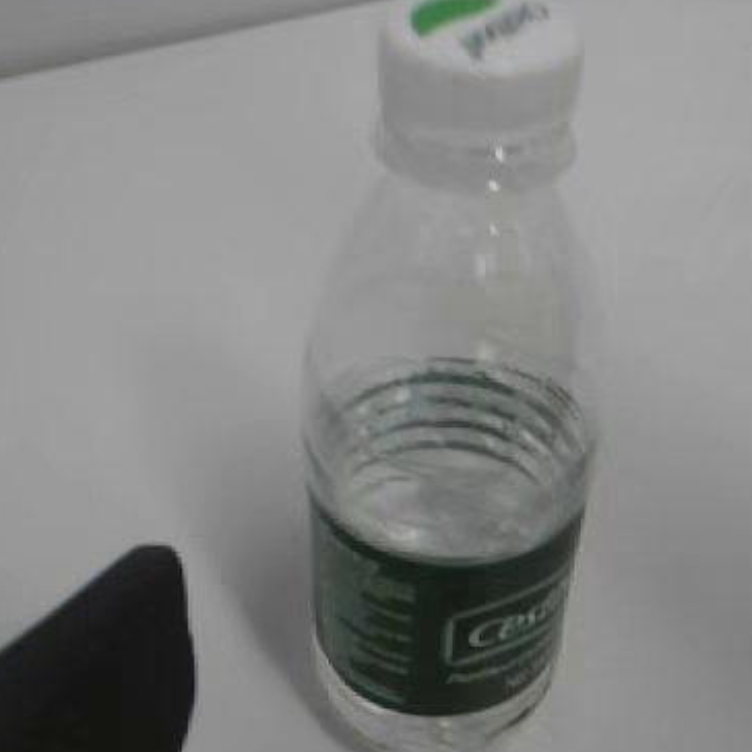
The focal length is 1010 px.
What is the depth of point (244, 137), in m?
0.470
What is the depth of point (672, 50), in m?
0.562
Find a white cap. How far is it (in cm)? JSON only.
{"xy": [478, 65], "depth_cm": 15.3}
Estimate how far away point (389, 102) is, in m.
0.165
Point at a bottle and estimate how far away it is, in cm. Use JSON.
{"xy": [451, 385], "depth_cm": 18.5}
